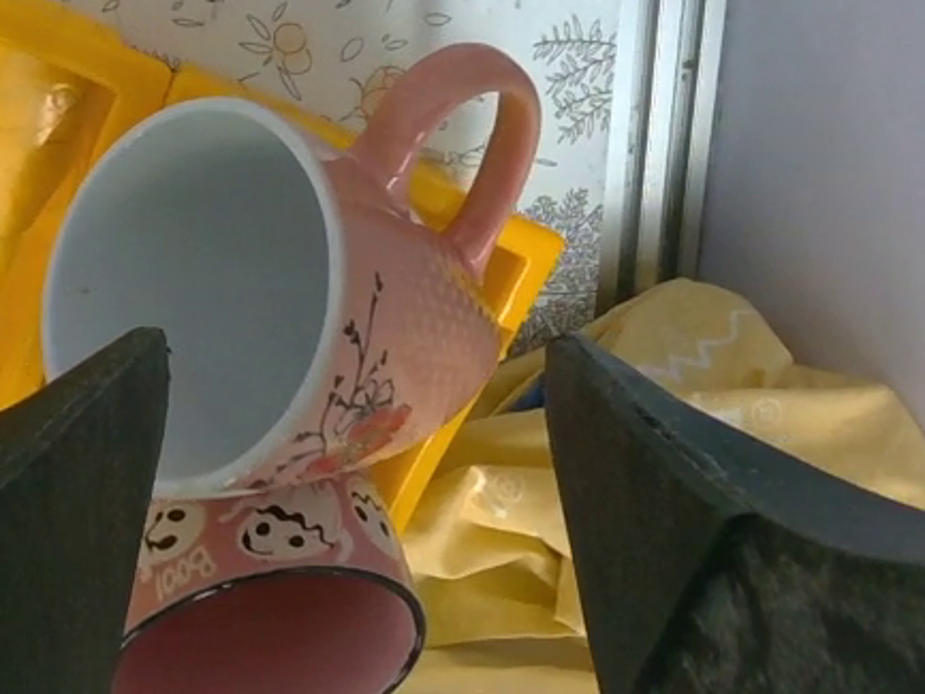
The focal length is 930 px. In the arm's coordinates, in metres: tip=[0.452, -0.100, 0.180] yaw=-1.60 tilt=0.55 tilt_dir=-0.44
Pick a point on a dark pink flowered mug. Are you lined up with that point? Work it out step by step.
Dark pink flowered mug: pixel (246, 242)
Going straight down, the gripper lands at: (329, 294)
Gap right in the picture ~ -0.011 m
Gap up in the picture ~ -0.003 m
Picture right, in the arm's axes = (cos(yaw), sin(yaw)) = (cos(-1.60), sin(-1.60)) = (-0.029, -1.000)
Picture up, in the arm's axes = (-sin(yaw), cos(yaw)) = (1.000, -0.029)
Move = gap right * picture right + gap up * picture up = -0.011 * (-0.029, -1.000) + (-0.003) * (1.000, -0.029) = (-0.003, 0.011) m
New position = tip + move = (0.452, -0.100) + (-0.003, 0.011) = (0.449, -0.089) m
Distance to move = sqrt((-0.003)**2 + 0.011**2) = 0.011 m
Lined up (within 0.02 m)? 0.011 < 0.02, so yes
